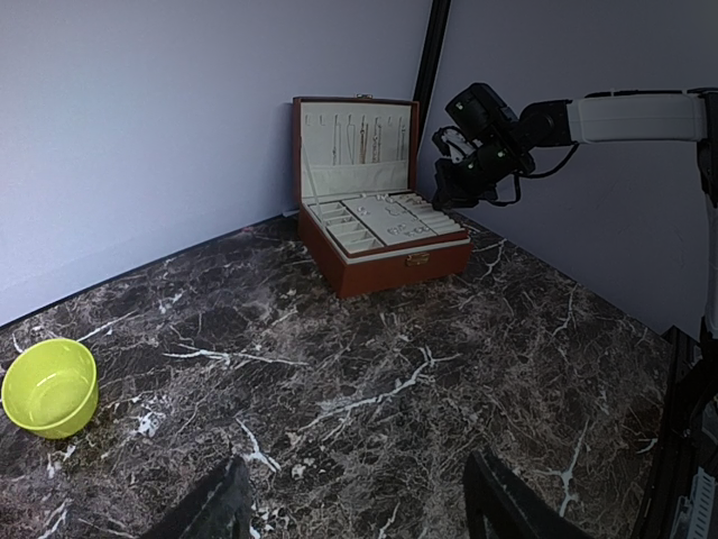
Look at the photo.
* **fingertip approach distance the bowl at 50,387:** 17.6 cm
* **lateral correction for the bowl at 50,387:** left
